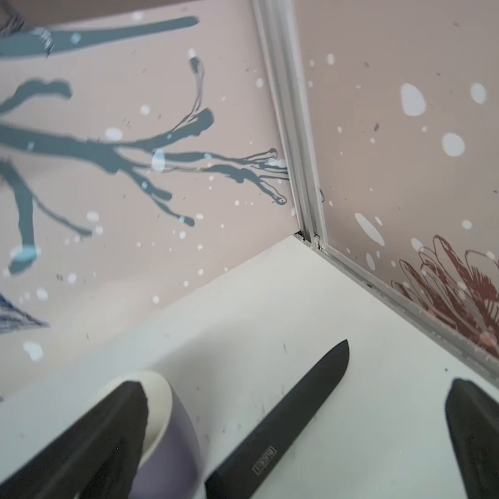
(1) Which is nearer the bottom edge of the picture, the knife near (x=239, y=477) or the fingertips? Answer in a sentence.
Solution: The knife near (x=239, y=477) is closer to the bottom edge than the fingertips.
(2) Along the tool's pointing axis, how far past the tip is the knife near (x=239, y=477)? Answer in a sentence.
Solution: I'd say 0.088 meters.
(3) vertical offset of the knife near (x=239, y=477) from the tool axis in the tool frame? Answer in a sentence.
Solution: The knife near (x=239, y=477) is 0.225 meters down.
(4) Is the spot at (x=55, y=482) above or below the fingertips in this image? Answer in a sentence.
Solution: In the image, the spot at (x=55, y=482) is below the fingertips.
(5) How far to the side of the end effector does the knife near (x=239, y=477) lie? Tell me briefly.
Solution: Roughly 0.051 meters to the left.
